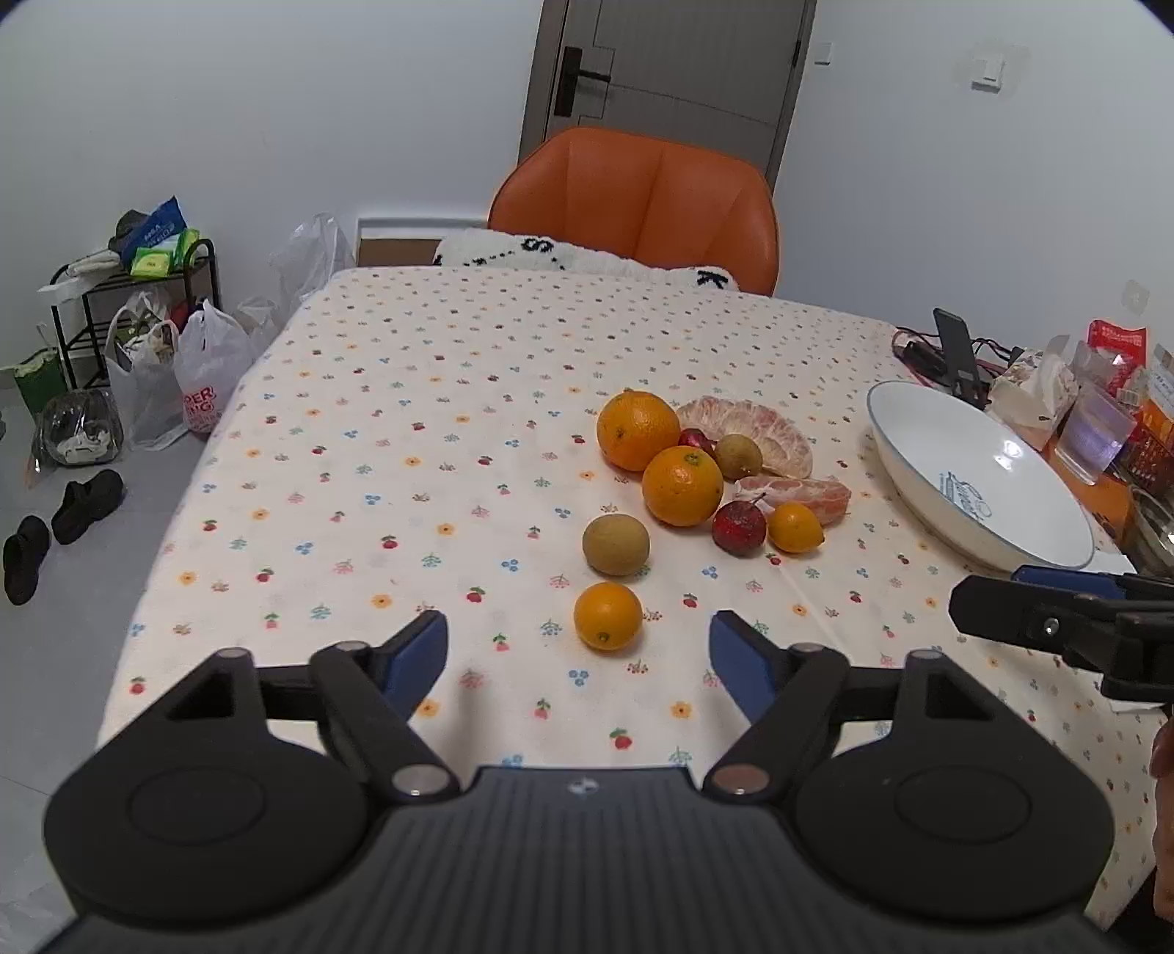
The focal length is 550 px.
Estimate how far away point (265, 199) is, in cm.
134.3
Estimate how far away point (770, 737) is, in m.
0.07
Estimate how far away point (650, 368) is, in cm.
39.2
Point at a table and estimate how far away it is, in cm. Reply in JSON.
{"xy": [412, 412], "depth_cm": 30.2}
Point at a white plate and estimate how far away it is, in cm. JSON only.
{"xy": [976, 478], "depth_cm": 34.7}
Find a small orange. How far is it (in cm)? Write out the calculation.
Position in the image: (607, 615)
Edge pixels: (601, 653), (614, 583)
Size in the image = √((614 - 601)² + (653 - 583)²) = 71 px
Actual size ≈ 2.6 cm
Depth = focal length × actual size / size in the image = 550 × 2.6 / 71 = 20.1 cm
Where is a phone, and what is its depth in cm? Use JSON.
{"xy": [954, 349], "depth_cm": 49.4}
